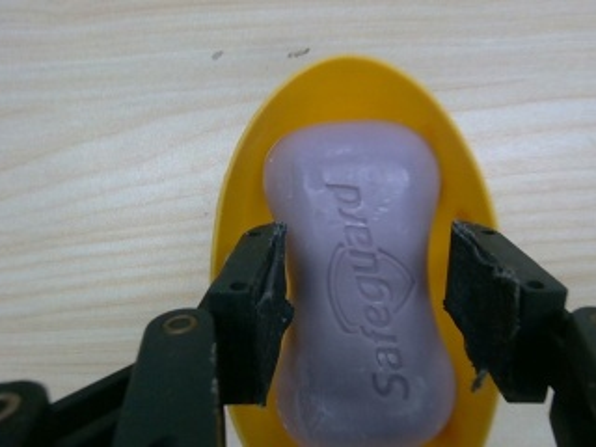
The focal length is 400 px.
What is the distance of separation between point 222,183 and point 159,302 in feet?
0.178

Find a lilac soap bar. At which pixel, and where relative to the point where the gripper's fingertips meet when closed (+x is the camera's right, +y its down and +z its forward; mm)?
(360,280), offset (-7, 6, -26)

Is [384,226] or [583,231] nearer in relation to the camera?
[384,226]

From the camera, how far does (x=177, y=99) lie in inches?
6.84

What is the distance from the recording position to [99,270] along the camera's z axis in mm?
170

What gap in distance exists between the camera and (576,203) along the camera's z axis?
0.159 meters

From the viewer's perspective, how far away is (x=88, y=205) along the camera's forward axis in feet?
0.568

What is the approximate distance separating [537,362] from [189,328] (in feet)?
0.202

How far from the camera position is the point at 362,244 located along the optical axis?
0.086 meters

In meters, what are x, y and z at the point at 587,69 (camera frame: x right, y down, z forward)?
(0.125, -0.067, 0.163)

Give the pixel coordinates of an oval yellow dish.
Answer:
[351,88]

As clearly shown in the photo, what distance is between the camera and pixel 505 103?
164mm

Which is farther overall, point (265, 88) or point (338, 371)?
point (265, 88)

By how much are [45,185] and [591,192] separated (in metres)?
0.228

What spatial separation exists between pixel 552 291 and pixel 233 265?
59 mm

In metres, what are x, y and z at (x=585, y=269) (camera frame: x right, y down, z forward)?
(0.120, 0.019, 0.157)

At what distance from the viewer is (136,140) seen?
0.571 feet

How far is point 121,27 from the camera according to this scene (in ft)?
0.582
